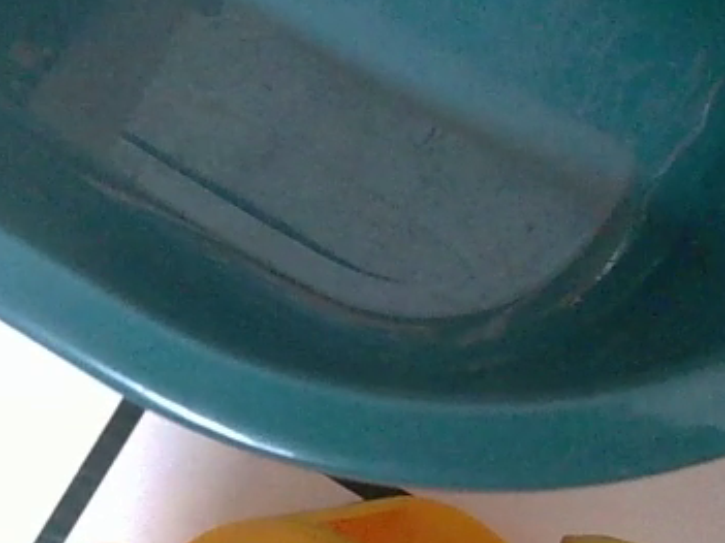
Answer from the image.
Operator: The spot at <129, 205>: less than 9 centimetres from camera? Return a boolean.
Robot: False
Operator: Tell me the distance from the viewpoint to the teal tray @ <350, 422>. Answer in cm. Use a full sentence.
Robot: The range from the camera to the teal tray @ <350, 422> is 5.1 centimetres.
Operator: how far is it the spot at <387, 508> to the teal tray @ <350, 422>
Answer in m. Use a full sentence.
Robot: Measured point to point, the spot at <387, 508> and the teal tray @ <350, 422> are 0.047 metres apart.
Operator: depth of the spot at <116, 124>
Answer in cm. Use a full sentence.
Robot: The spot at <116, 124> has a depth from the camera of 12.4 centimetres.
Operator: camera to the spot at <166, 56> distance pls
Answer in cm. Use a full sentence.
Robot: The distance between the lens and the spot at <166, 56> is 12.6 centimetres.
